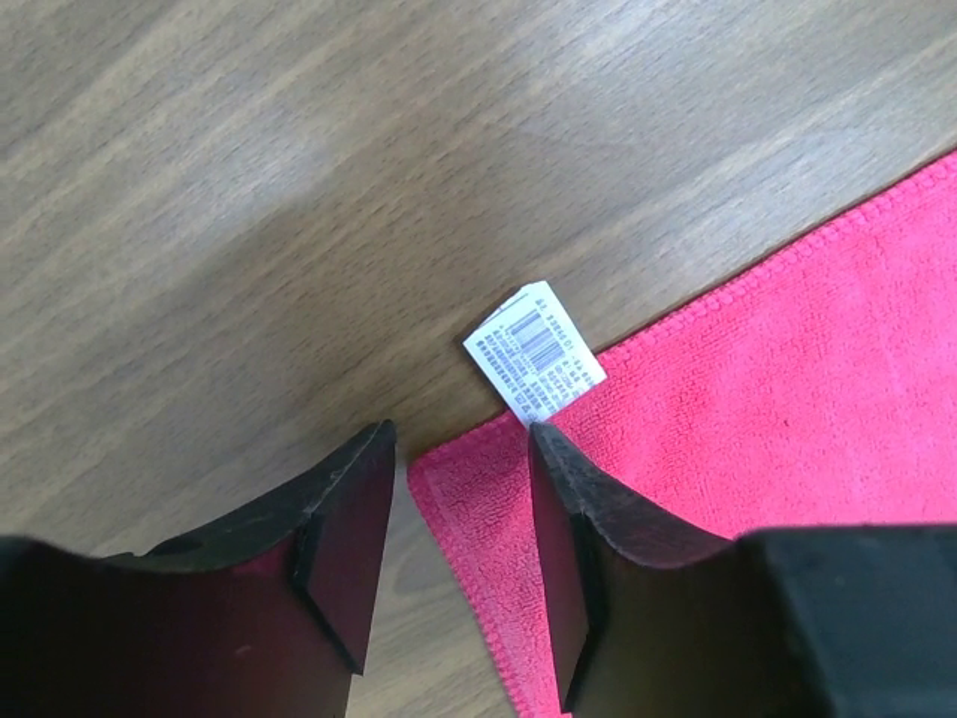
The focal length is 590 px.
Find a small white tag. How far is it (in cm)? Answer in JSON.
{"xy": [533, 355], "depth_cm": 14.6}
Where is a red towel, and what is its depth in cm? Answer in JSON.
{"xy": [793, 397], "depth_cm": 16.5}
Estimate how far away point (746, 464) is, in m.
0.17
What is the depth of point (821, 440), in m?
0.17
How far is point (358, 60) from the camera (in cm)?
12.3
